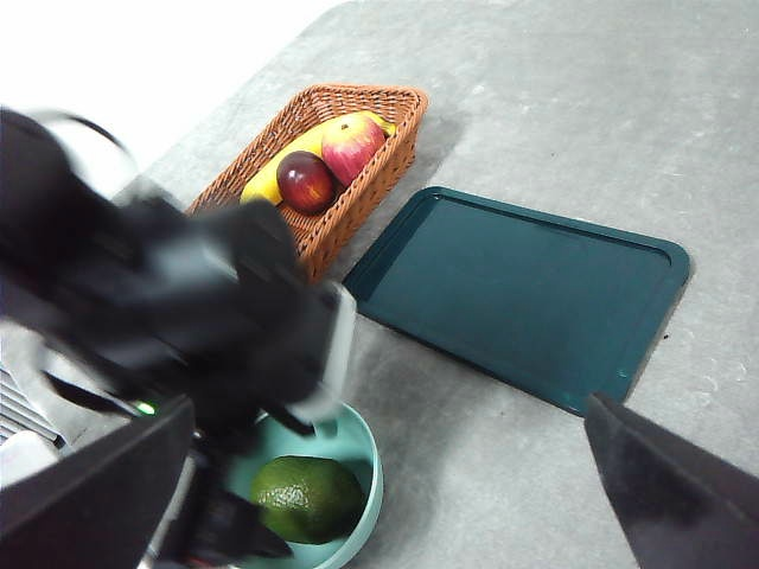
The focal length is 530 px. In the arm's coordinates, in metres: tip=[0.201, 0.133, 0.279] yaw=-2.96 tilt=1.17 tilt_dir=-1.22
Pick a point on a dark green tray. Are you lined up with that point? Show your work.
Dark green tray: pixel (522, 291)
Where the gripper would land, going straight down: below the image
Gap right in the image ~ 0.028 m
Gap up in the image ~ 0.240 m
Image right, in the arm's axes = (cos(yaw), sin(yaw)) = (cos(-2.96), sin(-2.96)) = (-0.984, -0.181)
Image up, in the arm's axes = (-sin(yaw), cos(yaw)) = (0.181, -0.984)
Move = gap right * image right + gap up * image up = 0.028 * (-0.984, -0.181) + 0.240 * (0.181, -0.984) = (0.016, -0.241) m
New position = tip + move = (0.201, 0.133) + (0.016, -0.241) = (0.217, -0.108) m
Length of the move = sqrt(0.016**2 + (-0.241)**2) = 0.242 m
Lined up (within 0.02 m)? 0.242 >= 0.02, so no
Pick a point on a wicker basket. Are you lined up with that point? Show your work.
Wicker basket: pixel (380, 172)
Where the gripper would land, going straight down: below the image
Gap right in the image ~ -0.081 m
Gap up in the image ~ 0.391 m
Image right, in the arm's axes = (cos(yaw), sin(yaw)) = (cos(-2.96), sin(-2.96)) = (-0.984, -0.181)
Image up, in the arm's axes = (-sin(yaw), cos(yaw)) = (0.181, -0.984)
Move = gap right * image right + gap up * image up = -0.081 * (-0.984, -0.181) + 0.391 * (0.181, -0.984) = (0.150, -0.370) m
New position = tip + move = (0.201, 0.133) + (0.150, -0.370) = (0.351, -0.237) m
Length of the move = sqrt(0.150**2 + (-0.370)**2) = 0.399 m
Lined up (within 0.02 m)? 0.399 >= 0.02, so no
